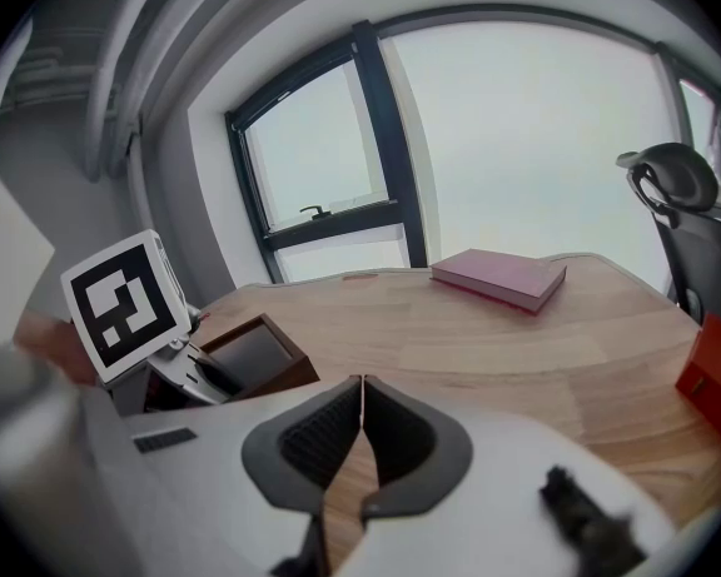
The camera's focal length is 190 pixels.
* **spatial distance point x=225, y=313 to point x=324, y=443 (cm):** 65.2
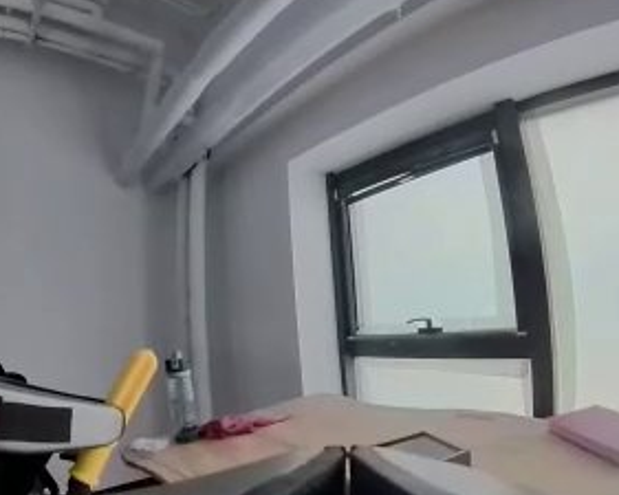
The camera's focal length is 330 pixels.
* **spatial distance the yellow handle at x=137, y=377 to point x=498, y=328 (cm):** 122.3
